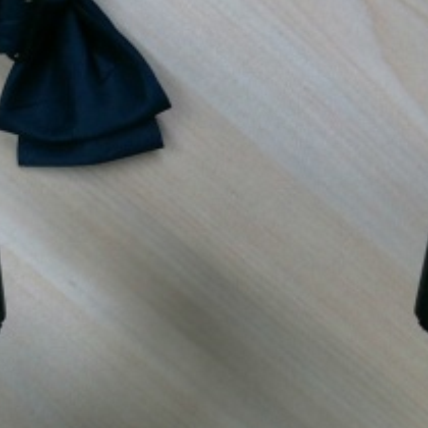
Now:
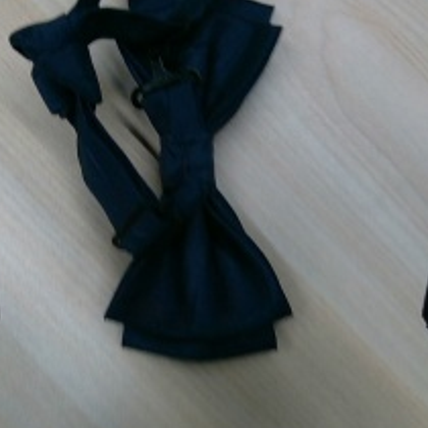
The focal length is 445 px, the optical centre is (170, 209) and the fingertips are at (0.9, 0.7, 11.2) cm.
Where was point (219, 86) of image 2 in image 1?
out of view
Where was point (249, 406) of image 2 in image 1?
[146, 208]
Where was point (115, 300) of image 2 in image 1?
[0, 110]
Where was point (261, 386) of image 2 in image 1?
[156, 189]
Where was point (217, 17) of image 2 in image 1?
out of view
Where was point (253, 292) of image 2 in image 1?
[130, 86]
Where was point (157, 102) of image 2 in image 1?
out of view
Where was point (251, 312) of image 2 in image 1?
[132, 110]
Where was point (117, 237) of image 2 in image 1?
out of view
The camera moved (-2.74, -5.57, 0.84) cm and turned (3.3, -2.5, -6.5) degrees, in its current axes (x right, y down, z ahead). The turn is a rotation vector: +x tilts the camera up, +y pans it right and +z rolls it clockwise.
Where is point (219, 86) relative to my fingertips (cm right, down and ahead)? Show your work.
In image 1: out of view, so can't triangulate
Depth by eye: about 14.1 cm
Right of the camera = (x - centre x) * depth / focal length = (219 - 170) * 14.1 / 445 = 1.6 cm
Down from the camera = (y - centre y) * depth / focal length = (86 - 209) * 14.1 / 445 = -3.9 cm
From the fingertips = (right, down, depth) - fingertips = (1.6, -3.9, 14.1) - (0.9, 0.7, 11.2) = (0.7, -4.6, 2.9) cm
Is that point where the fingertips would close? no
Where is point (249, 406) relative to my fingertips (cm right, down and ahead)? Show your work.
In image 1: (146, 208)
Lens distortion: small
Corrected for the turn = (146, 208) rotated by (-3.3, 2.5, 6.5) degrees = (164, 232)
Shift in y = 232 - 406 = -174 px
Pixels from centre = 232 - 209 = 23 px
Depth = (focal length * move down - pixels from centre * move ahead) / shift = (445 * (-5.57) - 23 * 0.84) / (-174) = (-2478.65 - 19.32) / (-174) = -2497.97 / (-174) = 14.4 cm
Right of the camera = (x - centre x) * depth / focal length = (249 - 170) * 14.4 / 445 = 2.6 cm
Down from the camera = (y - centre y) * depth / focal length = (406 - 209) * 14.4 / 445 = 6.4 cm
From the fingertips = (right, down, depth) - fingertips = (2.6, 6.4, 14.4) - (0.9, 0.7, 11.2) = (1.7, 5.7, 3.2) cm
Is that point where the fingertips would close? no
